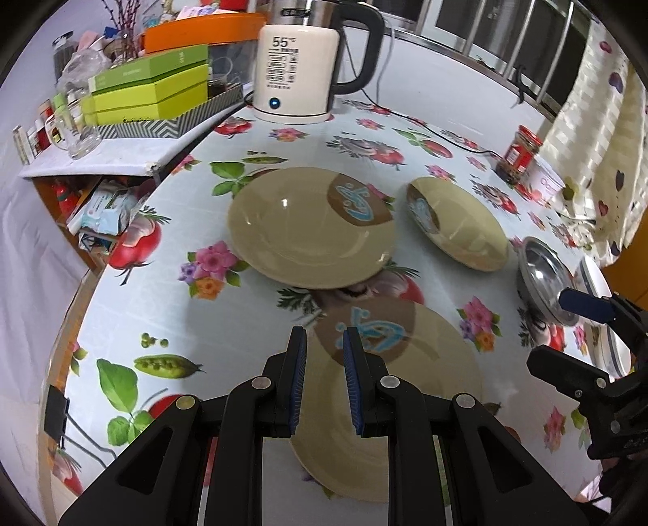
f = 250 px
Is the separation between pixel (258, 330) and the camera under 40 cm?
Yes.
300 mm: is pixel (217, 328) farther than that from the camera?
No.
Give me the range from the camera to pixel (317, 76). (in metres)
Close to 0.300 m.
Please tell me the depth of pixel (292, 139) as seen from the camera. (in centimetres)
Estimated at 32.4 cm.
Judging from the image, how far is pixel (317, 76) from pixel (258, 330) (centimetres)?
Around 37.2 cm.
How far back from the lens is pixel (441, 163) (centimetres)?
Roughly 37.0 cm from the viewpoint.
